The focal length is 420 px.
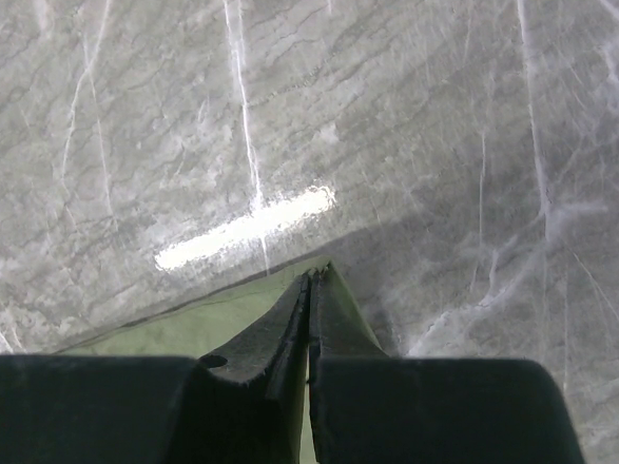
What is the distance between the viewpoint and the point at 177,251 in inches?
7.93

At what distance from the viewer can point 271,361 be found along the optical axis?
0.076 m

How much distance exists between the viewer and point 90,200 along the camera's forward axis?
0.209 m

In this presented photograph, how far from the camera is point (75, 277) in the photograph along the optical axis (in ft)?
0.721

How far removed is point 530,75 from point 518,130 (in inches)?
0.79

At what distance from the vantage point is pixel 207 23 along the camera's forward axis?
177 millimetres

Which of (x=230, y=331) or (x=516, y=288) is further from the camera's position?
(x=230, y=331)

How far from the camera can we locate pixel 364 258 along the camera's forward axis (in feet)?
0.587

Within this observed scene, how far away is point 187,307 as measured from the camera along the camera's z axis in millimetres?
206

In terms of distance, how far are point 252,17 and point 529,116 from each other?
0.384ft

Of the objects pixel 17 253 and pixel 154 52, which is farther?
pixel 17 253

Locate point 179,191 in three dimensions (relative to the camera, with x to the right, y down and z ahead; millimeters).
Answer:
(-60, -19, 195)

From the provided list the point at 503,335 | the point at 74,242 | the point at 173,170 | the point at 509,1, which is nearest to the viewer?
the point at 509,1

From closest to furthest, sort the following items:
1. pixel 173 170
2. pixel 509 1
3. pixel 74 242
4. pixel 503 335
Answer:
pixel 509 1
pixel 503 335
pixel 173 170
pixel 74 242

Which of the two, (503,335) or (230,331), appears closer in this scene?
(503,335)

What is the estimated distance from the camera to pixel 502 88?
0.153 m

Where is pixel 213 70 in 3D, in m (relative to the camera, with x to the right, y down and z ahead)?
(-0.041, -0.070, 0.180)

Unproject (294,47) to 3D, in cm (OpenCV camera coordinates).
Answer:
(-0.6, -7.5, 17.0)

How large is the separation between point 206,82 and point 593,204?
0.165 meters

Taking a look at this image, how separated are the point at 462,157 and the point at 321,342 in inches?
4.25

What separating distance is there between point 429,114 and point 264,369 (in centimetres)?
12.7

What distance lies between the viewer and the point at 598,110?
146mm
